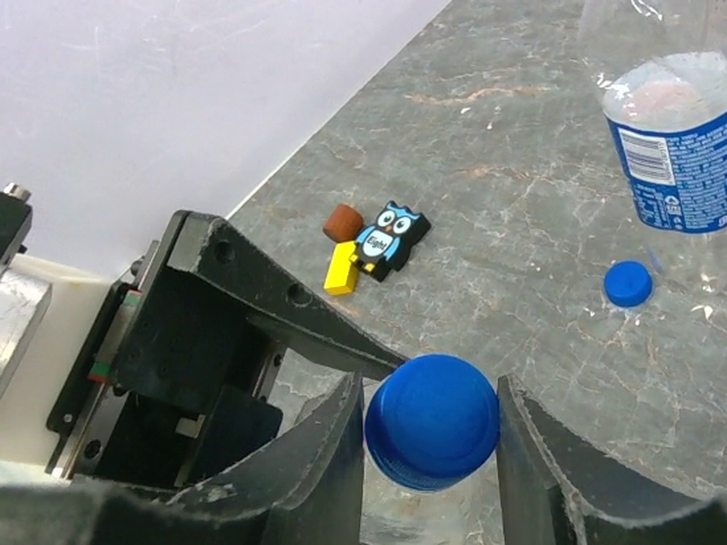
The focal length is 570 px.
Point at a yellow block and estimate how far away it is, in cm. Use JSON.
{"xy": [342, 271], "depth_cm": 51.6}
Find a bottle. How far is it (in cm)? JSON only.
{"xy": [666, 46], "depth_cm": 22.4}
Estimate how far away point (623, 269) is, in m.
0.38
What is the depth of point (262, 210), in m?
0.66
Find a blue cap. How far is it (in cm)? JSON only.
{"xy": [432, 422], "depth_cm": 12.8}
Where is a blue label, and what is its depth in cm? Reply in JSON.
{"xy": [689, 172], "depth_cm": 27.0}
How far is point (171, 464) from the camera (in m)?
0.20
